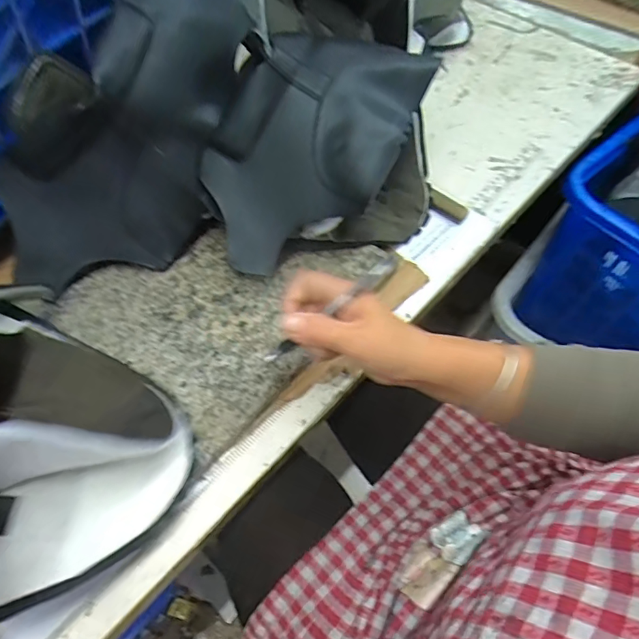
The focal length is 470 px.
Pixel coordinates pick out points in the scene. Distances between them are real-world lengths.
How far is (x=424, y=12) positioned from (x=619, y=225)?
17.50 inches

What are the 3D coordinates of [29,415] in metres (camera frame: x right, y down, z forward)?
(-0.244, 0.081, 0.374)

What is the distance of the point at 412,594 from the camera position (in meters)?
0.40

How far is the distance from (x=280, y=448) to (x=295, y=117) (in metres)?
0.31

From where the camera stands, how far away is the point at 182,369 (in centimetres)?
43.9

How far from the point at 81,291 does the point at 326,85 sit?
32.2cm

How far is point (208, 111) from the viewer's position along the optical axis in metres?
0.47

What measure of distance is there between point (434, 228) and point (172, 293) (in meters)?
0.32

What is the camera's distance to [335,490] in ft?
1.69

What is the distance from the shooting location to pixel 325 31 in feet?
1.93

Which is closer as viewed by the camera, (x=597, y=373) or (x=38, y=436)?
(x=38, y=436)

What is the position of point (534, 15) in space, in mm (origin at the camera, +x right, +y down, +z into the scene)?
(362, -515, 840)

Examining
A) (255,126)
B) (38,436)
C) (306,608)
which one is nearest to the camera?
(38,436)

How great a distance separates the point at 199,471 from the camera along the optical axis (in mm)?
395

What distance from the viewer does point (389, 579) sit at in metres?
0.42

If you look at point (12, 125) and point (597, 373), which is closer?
point (597, 373)

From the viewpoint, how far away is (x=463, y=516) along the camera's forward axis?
0.44 meters

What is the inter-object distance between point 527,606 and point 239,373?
289 millimetres

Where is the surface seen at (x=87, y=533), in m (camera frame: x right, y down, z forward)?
(-0.180, 0.166, 0.345)

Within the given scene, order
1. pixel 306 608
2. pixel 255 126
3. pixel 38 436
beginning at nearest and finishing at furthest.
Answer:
1. pixel 38 436
2. pixel 306 608
3. pixel 255 126

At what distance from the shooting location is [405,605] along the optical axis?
0.39 meters

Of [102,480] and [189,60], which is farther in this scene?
[189,60]

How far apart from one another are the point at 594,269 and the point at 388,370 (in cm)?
67.8
